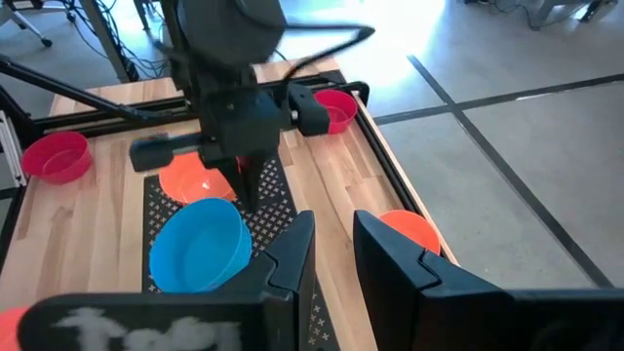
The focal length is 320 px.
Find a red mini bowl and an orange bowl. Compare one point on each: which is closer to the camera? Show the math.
Red mini bowl: at (57, 161), depth ≈ 67.1 cm
Orange bowl: at (406, 222), depth ≈ 58.3 cm
Depths: 58.3 < 67.1
Closer to the camera: orange bowl
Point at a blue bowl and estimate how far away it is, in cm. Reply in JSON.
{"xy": [200, 253], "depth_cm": 40.9}
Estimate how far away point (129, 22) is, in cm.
268.1
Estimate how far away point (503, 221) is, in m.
1.59
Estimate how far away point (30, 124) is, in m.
0.68
